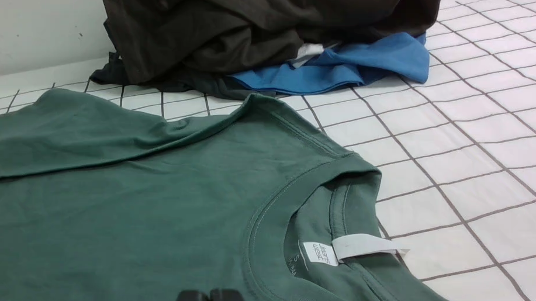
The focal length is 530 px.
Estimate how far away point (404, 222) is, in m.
0.348
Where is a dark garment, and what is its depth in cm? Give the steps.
Position in the image: (218, 21)
Opposite edges: (110, 27), (428, 27)
Apparent size = 428 - 110 = 318 px
Physical size ≈ 34.9 cm
Distance = focal length * physical size / apparent size = 530 * 34.9 / 318 = 58.2 cm
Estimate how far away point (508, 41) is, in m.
0.554
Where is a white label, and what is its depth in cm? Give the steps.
Position in the image: (320, 252)
Opposite edges: (301, 249), (336, 256)
Apparent size = sqrt((336 - 301)^2 + (256 - 249)^2) = 36 px
Physical size ≈ 2.2 cm
Distance = focal length * physical size / apparent size = 530 * 2.2 / 36 = 32.4 cm
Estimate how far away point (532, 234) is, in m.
0.318
